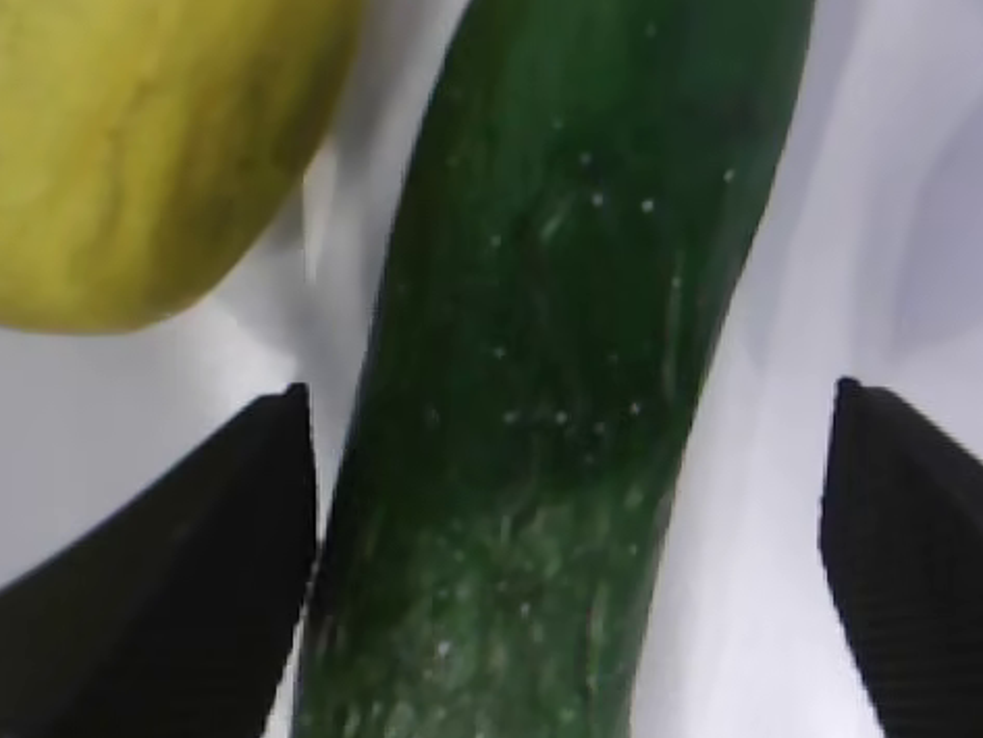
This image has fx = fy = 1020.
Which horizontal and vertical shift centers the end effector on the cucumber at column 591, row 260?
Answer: Right: 0.3 cm, up: 2.9 cm
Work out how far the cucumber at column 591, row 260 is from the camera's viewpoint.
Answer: 10.3 cm
